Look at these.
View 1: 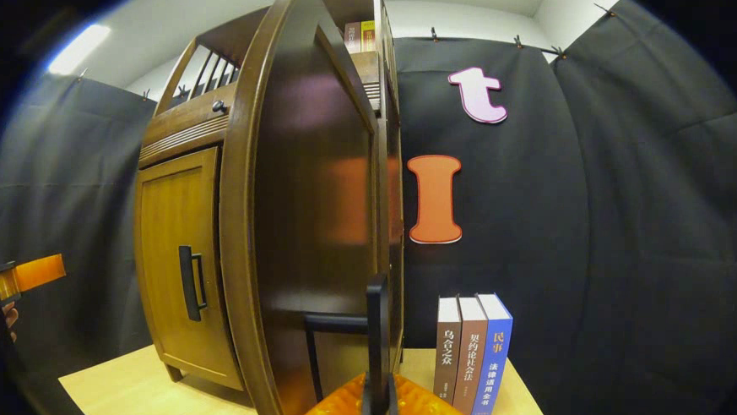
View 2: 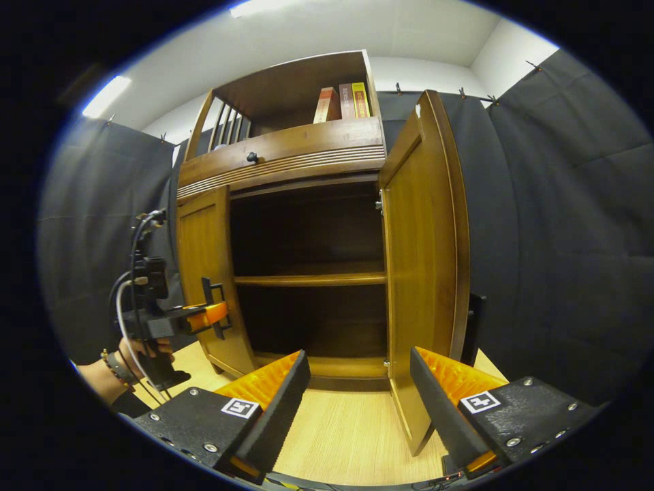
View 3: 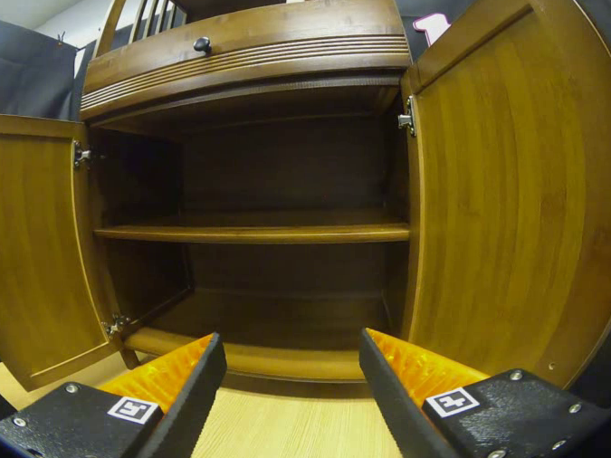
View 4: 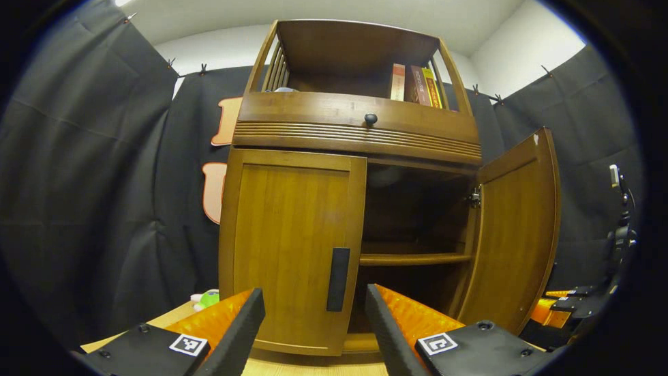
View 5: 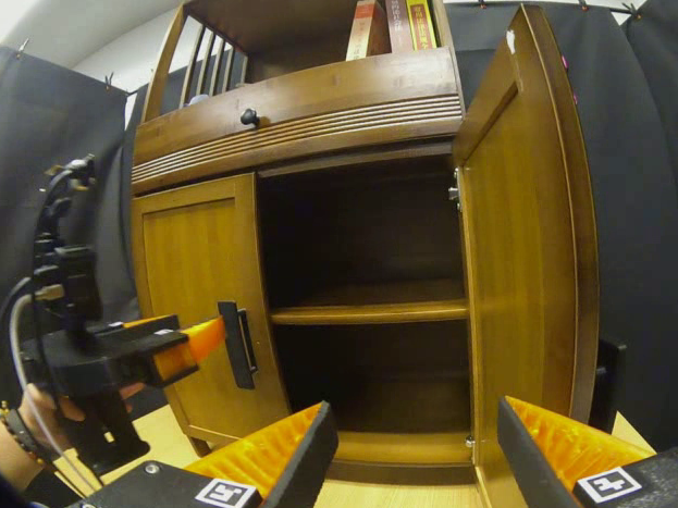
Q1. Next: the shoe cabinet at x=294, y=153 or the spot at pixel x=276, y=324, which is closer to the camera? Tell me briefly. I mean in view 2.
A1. Going with the shoe cabinet at x=294, y=153.

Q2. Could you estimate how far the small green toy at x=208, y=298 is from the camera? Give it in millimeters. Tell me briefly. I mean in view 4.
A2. 569 mm from the camera.

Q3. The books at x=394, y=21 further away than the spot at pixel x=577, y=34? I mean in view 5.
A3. no

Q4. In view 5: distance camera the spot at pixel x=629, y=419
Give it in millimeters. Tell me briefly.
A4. Its depth is about 740 mm.

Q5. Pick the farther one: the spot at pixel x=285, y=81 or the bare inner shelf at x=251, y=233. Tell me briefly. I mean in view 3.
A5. The bare inner shelf at x=251, y=233 is further.

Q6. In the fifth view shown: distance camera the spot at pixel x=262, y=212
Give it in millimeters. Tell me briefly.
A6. It's roughly 521 mm from the lens.

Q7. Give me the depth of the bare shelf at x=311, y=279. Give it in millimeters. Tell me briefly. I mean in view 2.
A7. 474 mm, roughly.

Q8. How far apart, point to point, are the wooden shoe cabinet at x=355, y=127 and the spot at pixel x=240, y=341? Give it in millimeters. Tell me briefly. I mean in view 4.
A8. About 436 mm apart.

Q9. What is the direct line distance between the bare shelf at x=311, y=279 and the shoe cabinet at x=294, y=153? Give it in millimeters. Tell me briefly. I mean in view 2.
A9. My estimate is 327 mm.

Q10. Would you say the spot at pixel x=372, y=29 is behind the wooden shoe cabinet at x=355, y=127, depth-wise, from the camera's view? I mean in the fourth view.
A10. yes

